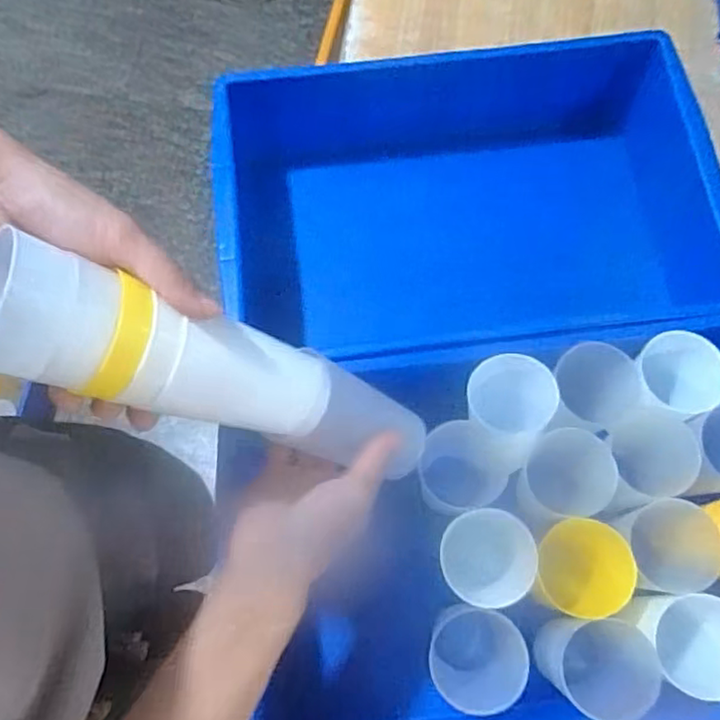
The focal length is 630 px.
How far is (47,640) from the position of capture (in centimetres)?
31.6

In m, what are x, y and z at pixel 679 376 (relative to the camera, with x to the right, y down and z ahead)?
(0.264, 0.014, 0.514)

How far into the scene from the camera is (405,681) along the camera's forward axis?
1.294 ft

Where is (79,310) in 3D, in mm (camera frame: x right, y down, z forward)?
(-124, -22, 283)

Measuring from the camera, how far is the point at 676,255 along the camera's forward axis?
1.794 ft

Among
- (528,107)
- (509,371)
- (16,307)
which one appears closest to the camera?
(16,307)

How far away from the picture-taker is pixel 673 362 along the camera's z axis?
50.7cm

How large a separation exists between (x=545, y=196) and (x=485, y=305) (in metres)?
0.121

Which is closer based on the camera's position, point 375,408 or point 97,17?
point 375,408

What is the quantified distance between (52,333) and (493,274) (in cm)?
44.5

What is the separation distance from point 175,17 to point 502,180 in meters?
1.407

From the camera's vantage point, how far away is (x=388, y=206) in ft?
2.059

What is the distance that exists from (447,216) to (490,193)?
48mm

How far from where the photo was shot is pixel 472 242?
63.0cm

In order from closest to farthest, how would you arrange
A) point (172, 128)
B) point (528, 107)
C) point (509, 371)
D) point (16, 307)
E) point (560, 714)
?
point (16, 307) → point (560, 714) → point (509, 371) → point (528, 107) → point (172, 128)

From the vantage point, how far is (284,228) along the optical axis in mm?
609

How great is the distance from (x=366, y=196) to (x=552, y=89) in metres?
0.199

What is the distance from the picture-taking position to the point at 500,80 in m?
0.583

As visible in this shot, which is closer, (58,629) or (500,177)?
(58,629)

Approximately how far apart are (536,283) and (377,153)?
205mm

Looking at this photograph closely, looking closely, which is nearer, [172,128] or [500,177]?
[500,177]

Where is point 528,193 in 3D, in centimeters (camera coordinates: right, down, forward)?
(16.5, -16.2, 62.5)

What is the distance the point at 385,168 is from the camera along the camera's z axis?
0.628 metres
